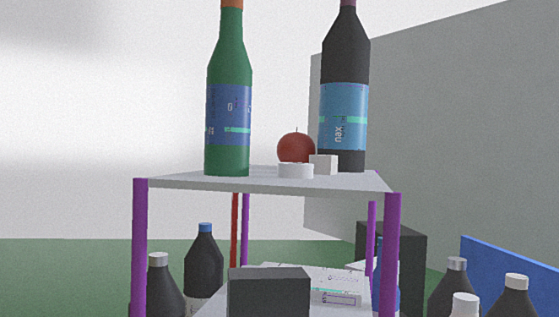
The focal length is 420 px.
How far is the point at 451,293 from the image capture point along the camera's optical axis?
0.69m

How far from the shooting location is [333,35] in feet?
2.42

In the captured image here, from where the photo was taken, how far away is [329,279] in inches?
30.18

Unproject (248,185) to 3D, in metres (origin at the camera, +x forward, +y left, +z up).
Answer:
(0.439, 0.032, -0.028)

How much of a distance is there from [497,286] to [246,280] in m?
0.90

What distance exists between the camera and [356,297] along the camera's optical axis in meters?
0.69

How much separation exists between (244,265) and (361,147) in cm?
37.2

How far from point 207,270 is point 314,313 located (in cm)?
32.4

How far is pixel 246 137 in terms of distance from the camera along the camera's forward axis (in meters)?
0.54

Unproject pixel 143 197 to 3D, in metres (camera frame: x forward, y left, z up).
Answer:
(0.456, 0.147, -0.042)

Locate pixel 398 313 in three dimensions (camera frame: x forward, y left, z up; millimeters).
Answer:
(889, -254, -331)

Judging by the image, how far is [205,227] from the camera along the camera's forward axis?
0.93m

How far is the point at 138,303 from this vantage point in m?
0.46

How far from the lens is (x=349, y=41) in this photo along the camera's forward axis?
0.72m

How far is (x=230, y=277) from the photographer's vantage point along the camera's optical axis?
52.0 centimetres
